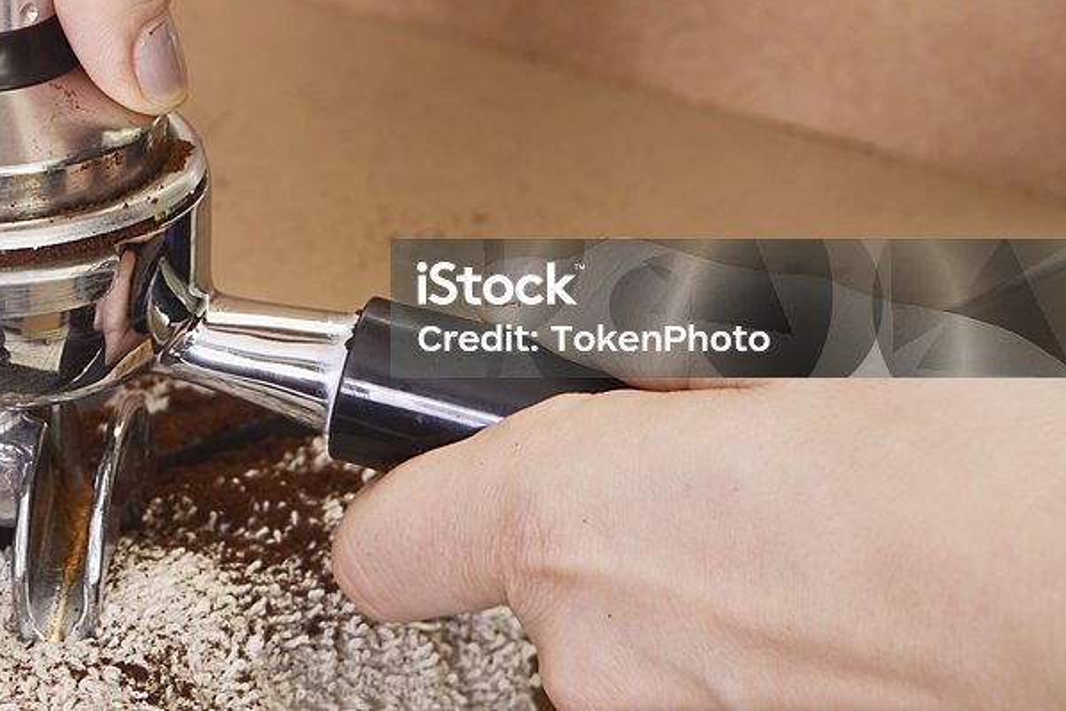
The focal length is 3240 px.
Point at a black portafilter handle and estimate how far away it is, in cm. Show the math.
Location: (434, 398)
Edge pixels: (336, 401), (623, 384)
Size in the image = √((623 − 336)² + (401 − 384)²) = 288 px
Real size ≈ 4.3 cm
Distance = focal length × real size ÷ size in the image = 3240 × 4.3 ÷ 288 = 48.4 cm
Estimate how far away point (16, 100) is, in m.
0.466
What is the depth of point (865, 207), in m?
0.684
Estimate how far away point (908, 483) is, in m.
0.454
